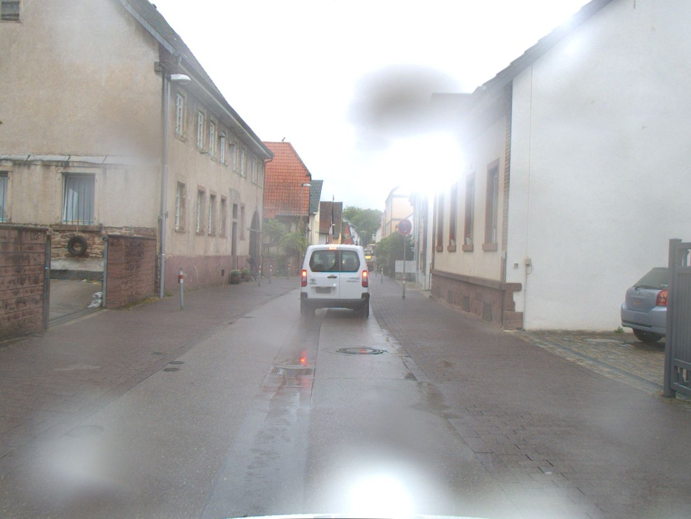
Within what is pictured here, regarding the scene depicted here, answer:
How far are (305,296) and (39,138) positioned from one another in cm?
1005

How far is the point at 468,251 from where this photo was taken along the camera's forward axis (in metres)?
20.0

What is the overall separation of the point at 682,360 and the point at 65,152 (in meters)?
18.4

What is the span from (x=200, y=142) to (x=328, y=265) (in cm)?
1107

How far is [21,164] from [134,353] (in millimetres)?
13624

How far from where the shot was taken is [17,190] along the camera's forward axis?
2079 cm

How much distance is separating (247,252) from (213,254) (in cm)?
876

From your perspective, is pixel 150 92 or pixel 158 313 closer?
pixel 158 313

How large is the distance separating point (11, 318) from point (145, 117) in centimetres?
1204

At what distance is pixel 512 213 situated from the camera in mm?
15110

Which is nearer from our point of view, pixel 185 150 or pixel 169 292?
pixel 169 292

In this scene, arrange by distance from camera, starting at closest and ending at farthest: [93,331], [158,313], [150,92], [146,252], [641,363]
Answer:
1. [641,363]
2. [93,331]
3. [158,313]
4. [146,252]
5. [150,92]

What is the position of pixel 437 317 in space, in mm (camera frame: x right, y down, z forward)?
(2377, 1427, 18059)

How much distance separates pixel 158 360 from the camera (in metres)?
9.40

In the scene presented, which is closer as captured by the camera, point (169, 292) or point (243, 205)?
point (169, 292)

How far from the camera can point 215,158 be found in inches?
1115

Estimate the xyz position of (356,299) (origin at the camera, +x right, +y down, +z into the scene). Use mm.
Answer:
(269, 931, 17214)

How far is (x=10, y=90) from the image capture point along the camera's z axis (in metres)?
21.0

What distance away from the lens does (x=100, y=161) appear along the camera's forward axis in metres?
20.8

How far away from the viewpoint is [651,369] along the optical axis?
399 inches

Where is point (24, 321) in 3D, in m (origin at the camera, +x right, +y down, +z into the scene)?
(-4.84, 0.88, 10.44)

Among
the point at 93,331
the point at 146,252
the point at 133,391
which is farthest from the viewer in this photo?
the point at 146,252

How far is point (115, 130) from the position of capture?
68.7ft
